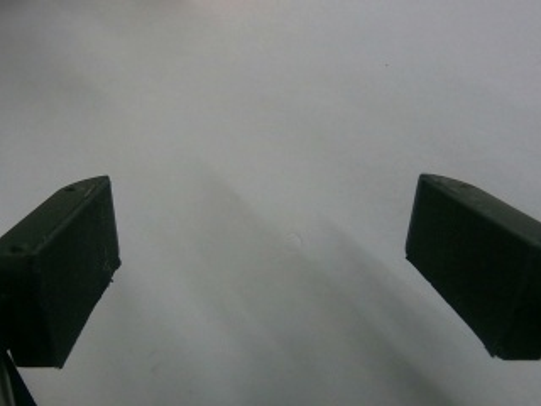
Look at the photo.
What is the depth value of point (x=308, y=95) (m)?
Roughly 0.159 m.
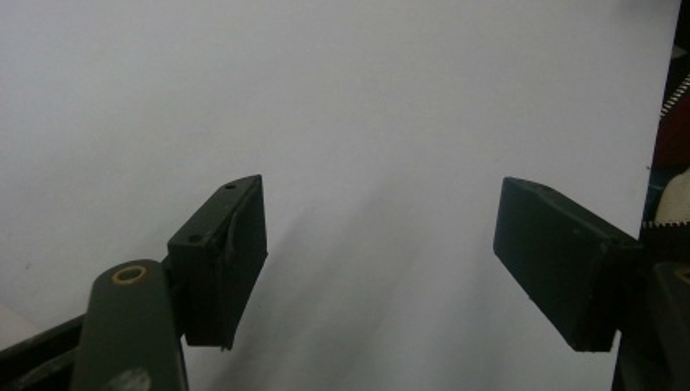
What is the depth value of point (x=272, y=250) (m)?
Roughly 0.128 m.
